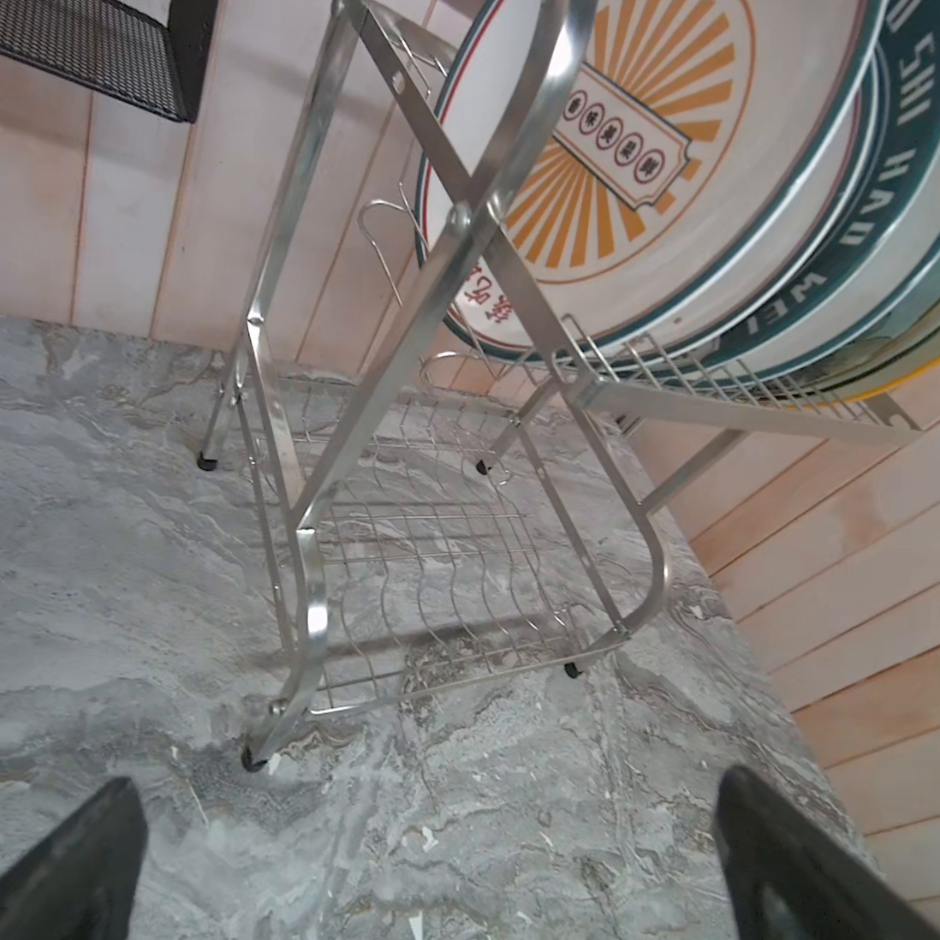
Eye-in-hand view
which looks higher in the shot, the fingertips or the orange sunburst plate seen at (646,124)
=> The orange sunburst plate seen at (646,124) is higher in the shot.
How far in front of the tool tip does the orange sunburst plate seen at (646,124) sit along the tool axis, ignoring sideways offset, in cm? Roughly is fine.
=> 22 centimetres.
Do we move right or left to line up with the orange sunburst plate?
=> Right, no doubt.
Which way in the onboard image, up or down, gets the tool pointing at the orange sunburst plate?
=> The answer is up.
